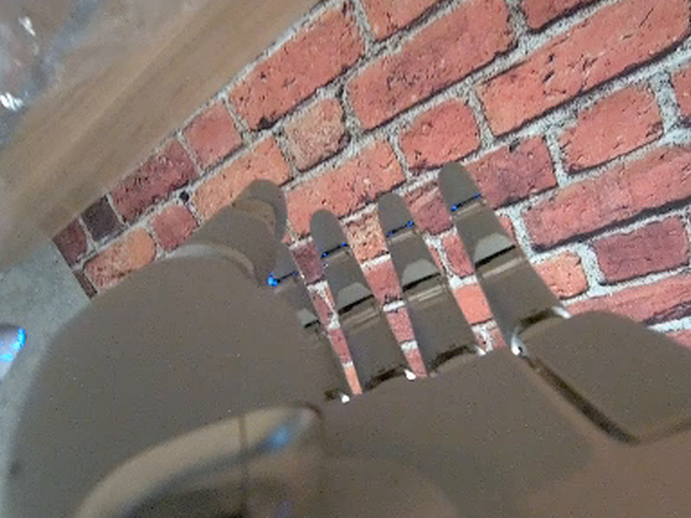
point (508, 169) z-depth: 17.7 inches
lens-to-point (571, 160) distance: 16.8 inches
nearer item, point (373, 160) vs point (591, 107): point (591, 107)
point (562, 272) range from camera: 18.7 inches
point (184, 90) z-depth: 18.1 inches
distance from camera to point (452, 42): 16.6 inches
